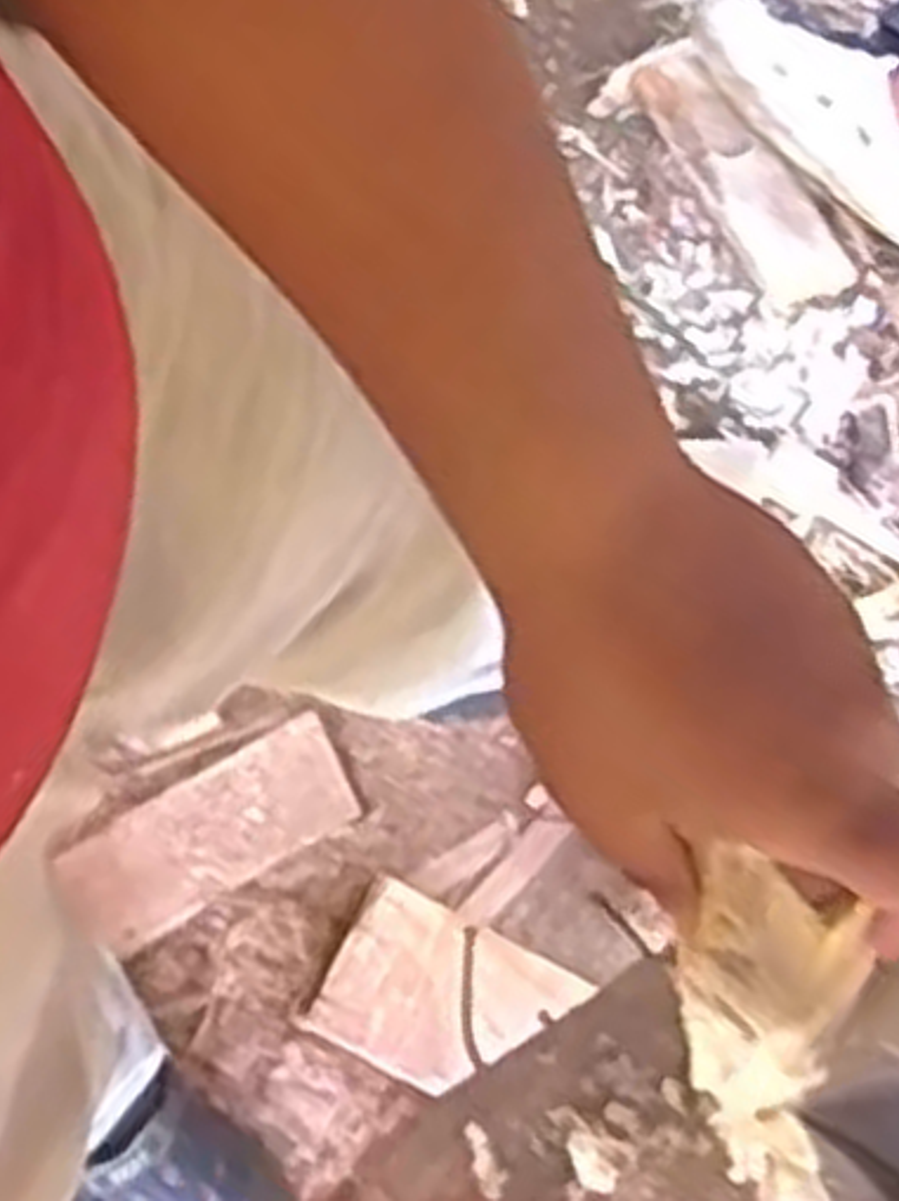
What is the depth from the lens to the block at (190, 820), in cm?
130.5
